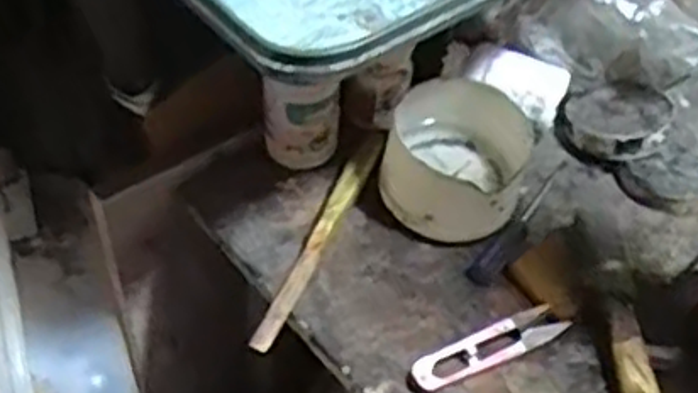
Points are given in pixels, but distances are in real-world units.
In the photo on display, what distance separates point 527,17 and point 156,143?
0.850 feet

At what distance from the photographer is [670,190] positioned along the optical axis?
64.3 cm

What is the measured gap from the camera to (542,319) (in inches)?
22.50

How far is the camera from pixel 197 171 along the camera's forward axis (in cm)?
64.3

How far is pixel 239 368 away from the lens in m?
0.756

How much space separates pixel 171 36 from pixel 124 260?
17.3 centimetres

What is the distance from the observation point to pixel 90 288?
2.242 feet

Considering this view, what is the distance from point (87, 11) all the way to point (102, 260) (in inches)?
7.13

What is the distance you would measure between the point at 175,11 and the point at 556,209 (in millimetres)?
281

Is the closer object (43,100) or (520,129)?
(520,129)

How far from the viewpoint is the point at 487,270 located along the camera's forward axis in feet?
1.978

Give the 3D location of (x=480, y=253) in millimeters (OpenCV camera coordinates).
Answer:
(83, 36, 608)

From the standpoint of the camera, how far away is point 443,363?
0.550 m

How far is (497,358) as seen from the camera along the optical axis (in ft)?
1.838

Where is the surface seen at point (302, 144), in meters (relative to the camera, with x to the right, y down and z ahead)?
(-0.030, -0.034, 0.628)

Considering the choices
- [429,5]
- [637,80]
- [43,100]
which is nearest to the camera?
[429,5]

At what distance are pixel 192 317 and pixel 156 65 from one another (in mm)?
223

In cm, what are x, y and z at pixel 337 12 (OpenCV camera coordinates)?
(-0.5, -8.7, 45.9)

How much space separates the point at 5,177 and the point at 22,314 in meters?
0.106

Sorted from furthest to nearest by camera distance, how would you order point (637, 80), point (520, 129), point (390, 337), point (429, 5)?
point (637, 80), point (520, 129), point (390, 337), point (429, 5)

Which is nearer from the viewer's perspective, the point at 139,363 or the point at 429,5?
the point at 429,5

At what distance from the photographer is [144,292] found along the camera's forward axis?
681 millimetres

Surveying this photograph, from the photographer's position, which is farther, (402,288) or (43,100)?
(43,100)
